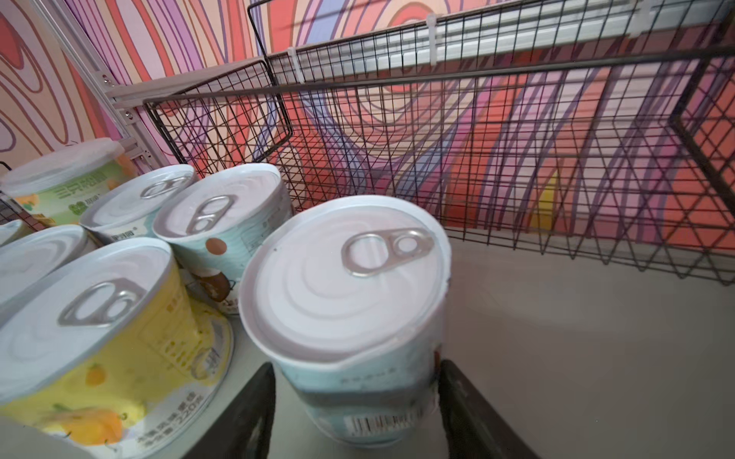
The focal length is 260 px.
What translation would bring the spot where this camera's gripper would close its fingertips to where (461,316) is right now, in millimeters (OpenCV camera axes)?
(57, -8, 37)

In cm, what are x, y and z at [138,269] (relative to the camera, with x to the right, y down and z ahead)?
(-9.6, 1.7, 11.6)

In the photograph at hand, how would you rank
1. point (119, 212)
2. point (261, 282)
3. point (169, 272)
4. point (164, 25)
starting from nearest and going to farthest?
point (261, 282) → point (169, 272) → point (119, 212) → point (164, 25)

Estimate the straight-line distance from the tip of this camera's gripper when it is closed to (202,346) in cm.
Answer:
7.5

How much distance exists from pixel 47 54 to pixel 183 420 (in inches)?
26.14

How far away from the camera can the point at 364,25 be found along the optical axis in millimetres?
283

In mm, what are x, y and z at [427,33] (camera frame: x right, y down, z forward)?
(64, -155, 218)

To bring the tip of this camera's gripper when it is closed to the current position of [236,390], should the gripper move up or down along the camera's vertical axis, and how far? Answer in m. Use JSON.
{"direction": "down", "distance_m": 0.026}

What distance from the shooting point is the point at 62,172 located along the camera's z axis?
183 millimetres

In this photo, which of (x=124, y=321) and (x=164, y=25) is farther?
(x=164, y=25)

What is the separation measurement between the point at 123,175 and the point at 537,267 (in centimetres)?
30.3

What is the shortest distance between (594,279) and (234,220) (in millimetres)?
184

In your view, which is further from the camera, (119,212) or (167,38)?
(167,38)

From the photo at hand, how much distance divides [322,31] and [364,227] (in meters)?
0.301

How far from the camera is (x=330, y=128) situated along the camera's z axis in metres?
0.371

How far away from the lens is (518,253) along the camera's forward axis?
0.494ft

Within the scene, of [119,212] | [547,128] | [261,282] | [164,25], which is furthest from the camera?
[164,25]

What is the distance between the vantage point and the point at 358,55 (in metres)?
0.255

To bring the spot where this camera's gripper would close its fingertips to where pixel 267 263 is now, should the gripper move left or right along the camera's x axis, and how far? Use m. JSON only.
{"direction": "left", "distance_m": 0.030}

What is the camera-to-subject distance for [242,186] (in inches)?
6.29

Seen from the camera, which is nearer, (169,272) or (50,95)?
(169,272)

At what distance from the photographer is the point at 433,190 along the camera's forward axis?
35.8 cm

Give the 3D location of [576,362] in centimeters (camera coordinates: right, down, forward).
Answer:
(9.3, 5.2, 10.6)

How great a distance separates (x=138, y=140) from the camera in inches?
21.67

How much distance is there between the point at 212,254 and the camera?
0.132 metres

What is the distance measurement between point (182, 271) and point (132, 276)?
3.1 cm

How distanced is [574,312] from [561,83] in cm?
21.9
